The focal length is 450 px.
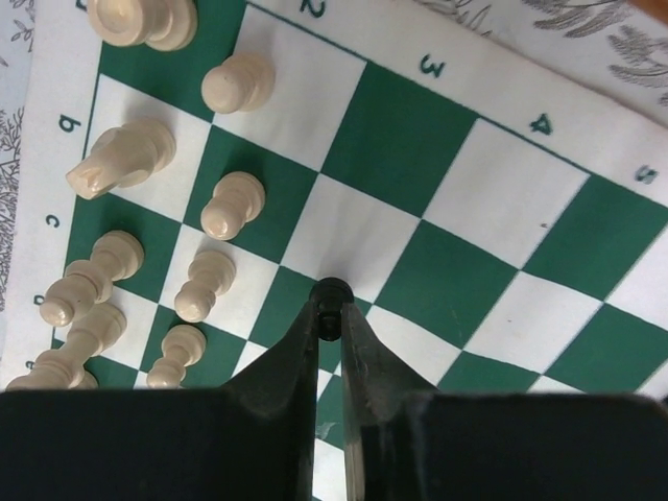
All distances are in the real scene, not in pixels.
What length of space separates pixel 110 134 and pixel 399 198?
87mm

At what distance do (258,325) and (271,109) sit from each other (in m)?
0.081

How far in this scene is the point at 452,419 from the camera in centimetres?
3.2

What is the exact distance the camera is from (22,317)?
181mm

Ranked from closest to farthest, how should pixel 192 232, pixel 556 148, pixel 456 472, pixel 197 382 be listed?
pixel 456 472 → pixel 556 148 → pixel 192 232 → pixel 197 382

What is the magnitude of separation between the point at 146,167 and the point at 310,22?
0.202ft

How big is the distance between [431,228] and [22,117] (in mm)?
138

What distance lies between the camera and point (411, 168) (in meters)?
0.142

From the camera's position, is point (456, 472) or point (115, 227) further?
point (115, 227)

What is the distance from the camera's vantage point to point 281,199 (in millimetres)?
150

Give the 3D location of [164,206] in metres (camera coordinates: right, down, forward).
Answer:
(-0.058, -0.015, 0.155)

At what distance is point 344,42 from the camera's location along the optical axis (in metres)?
0.128

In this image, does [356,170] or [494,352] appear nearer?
[356,170]

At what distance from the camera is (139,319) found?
0.177 metres

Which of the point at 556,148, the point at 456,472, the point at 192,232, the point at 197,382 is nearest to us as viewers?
the point at 456,472

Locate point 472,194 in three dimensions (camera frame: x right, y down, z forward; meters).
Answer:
(0.044, -0.018, 0.144)

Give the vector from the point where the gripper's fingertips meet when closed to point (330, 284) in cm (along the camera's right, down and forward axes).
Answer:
(-0.1, -0.8, 1.0)

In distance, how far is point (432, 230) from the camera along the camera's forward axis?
15.1 cm

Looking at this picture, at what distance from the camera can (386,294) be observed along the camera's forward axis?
0.163 m

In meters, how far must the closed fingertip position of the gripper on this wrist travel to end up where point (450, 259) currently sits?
0.044

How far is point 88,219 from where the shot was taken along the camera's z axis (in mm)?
159

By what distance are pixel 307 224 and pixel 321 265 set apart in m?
0.016

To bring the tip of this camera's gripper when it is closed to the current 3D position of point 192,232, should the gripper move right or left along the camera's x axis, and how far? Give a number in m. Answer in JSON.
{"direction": "left", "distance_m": 0.049}

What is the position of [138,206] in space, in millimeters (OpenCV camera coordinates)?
(-67, -15, 155)

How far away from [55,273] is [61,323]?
0.169 ft

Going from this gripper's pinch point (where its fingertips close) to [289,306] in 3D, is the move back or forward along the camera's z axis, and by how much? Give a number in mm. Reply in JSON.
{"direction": "forward", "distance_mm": 19}

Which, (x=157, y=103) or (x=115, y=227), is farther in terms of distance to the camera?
(x=115, y=227)
